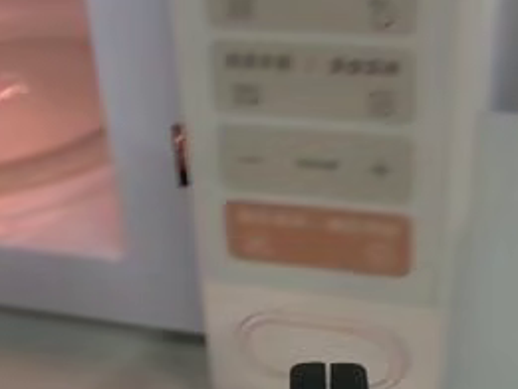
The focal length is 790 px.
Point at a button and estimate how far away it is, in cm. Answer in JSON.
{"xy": [270, 159], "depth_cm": 23.1}
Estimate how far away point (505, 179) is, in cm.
43.1
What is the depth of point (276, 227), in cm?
24.1
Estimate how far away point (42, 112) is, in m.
0.402
